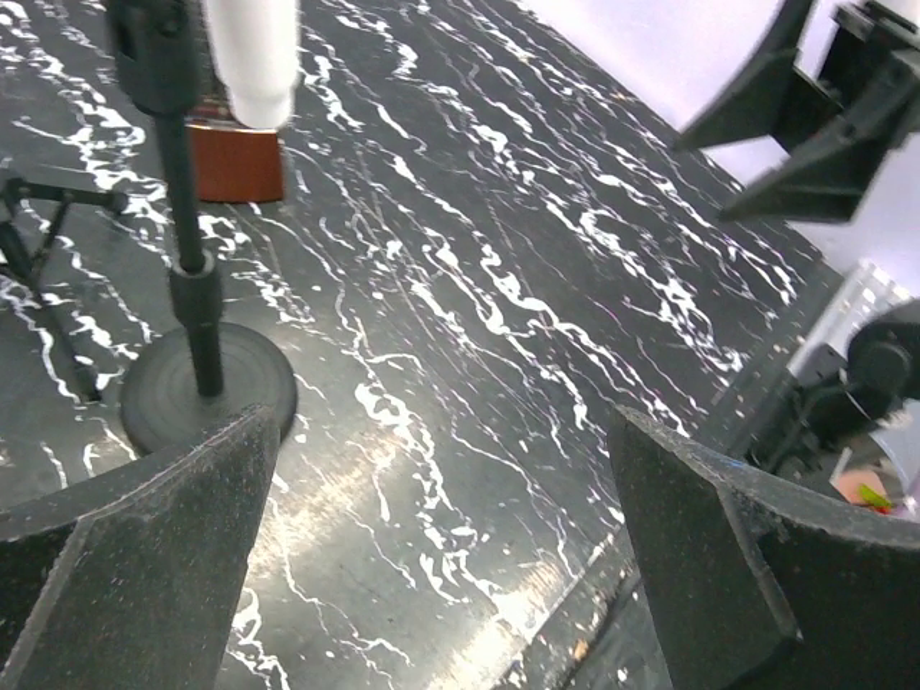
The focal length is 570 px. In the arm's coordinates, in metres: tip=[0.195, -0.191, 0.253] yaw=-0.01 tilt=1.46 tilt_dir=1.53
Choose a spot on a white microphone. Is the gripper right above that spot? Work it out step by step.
White microphone: pixel (253, 35)
Going straight down, the gripper lands at: (329, 585)
Error right in the image ≈ -0.074 m
Error up in the image ≈ 0.137 m
Image right, in the arm's axes = (cos(yaw), sin(yaw)) = (cos(-0.01), sin(-0.01)) = (1.000, -0.010)
Image up, in the arm's axes = (-sin(yaw), cos(yaw)) = (0.010, 1.000)
Move = error right × image right + error up × image up = -0.074 × (1.000, -0.010) + 0.137 × (0.010, 1.000) = (-0.073, 0.138) m
New position = tip + move = (0.195, -0.191) + (-0.073, 0.138) = (0.122, -0.053) m
Length of the move = √((-0.073)² + 0.138²) = 0.156 m
Lined up (within 0.02 m)? 0.156 ≥ 0.02, so no
